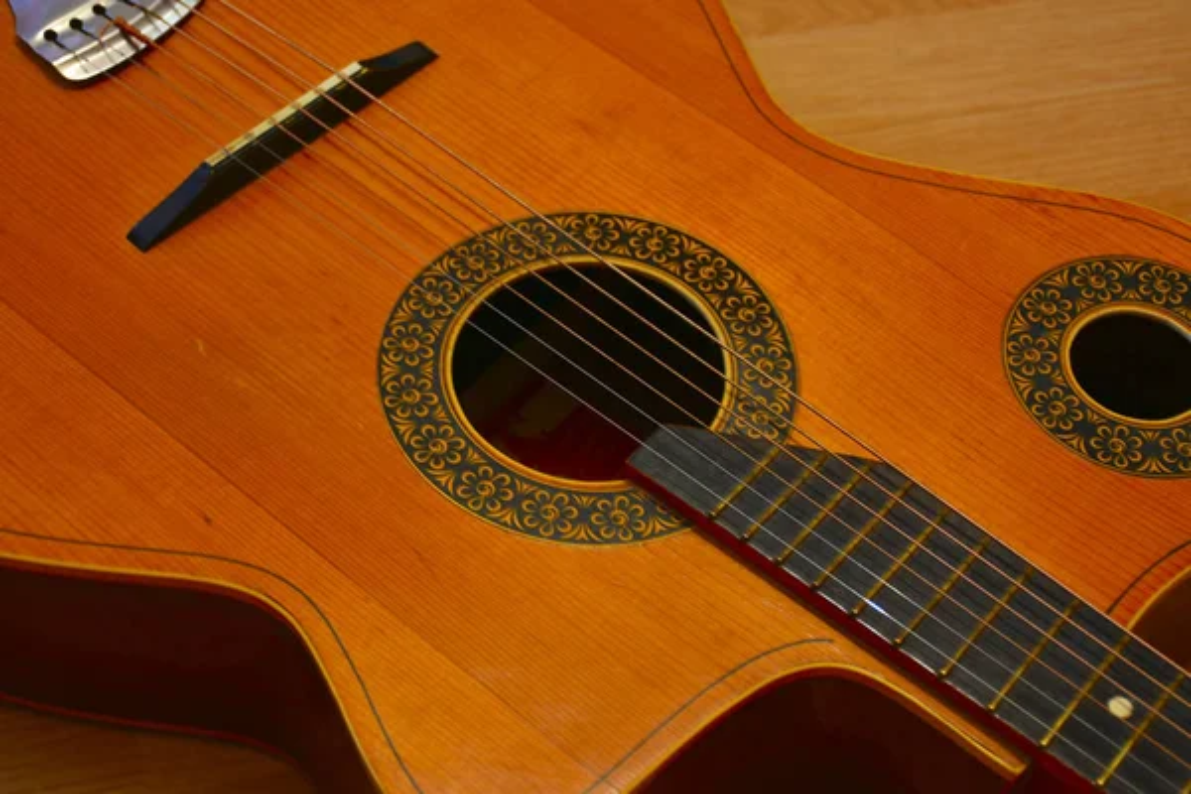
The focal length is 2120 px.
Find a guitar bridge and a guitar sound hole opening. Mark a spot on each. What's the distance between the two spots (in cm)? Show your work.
Guitar bridge: at (276, 141), depth ≈ 83.7 cm
Guitar sound hole opening: at (578, 378), depth ≈ 89.8 cm
Offset in the image plane ≈ 15.1 cm
Depth offset = 89.8 − 83.7 = 6.1 cm
Straight-line distance = √(offset in the image plane² + depth offset²) = √(15.1² + 6.1²) = 16.3 cm
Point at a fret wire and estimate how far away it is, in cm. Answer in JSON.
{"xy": [1140, 735], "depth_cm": 69.3}
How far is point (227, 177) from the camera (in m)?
0.824
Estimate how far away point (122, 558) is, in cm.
74.8
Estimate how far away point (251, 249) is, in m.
0.814
